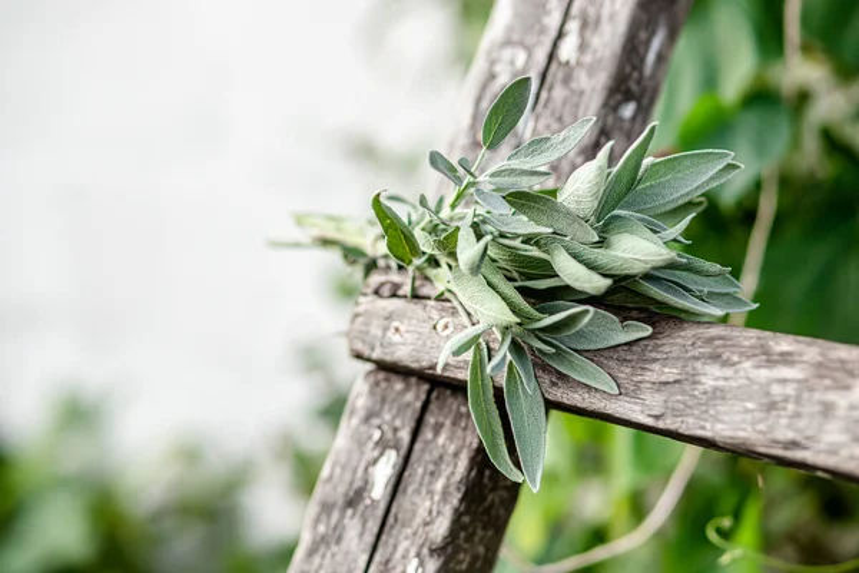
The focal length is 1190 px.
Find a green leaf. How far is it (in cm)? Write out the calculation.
Location: (488, 414)
Opposite edges: (471, 351), (510, 479)
Size in pixels = √((510 − 471)² + (479 − 351)²) = 134 px
Physical size ≈ 6.2 cm
Distance = focal length × physical size / size in pixels = 1190 × 6.2 / 134 = 55.1 cm
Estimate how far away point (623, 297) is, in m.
0.56
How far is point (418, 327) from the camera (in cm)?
61.3
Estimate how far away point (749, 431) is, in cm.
49.3
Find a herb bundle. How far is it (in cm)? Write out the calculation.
Location: (546, 262)
Opposite edges: (314, 241), (739, 168)
Size in pixels = √((739 − 314)² + (241 − 168)²) = 431 px
Physical size ≈ 19.9 cm
Distance = focal length × physical size / size in pixels = 1190 × 19.9 / 431 = 54.9 cm
